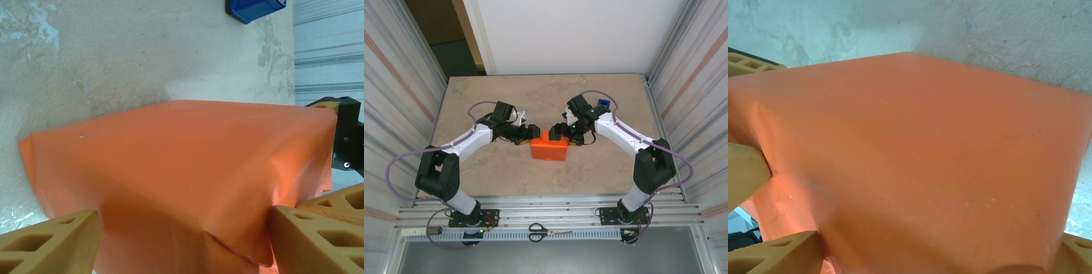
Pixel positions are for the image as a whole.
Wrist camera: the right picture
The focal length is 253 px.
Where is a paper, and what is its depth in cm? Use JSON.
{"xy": [920, 160], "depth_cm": 8.3}
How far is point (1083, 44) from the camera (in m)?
0.153
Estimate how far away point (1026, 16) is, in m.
0.166
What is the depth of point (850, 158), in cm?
8.5
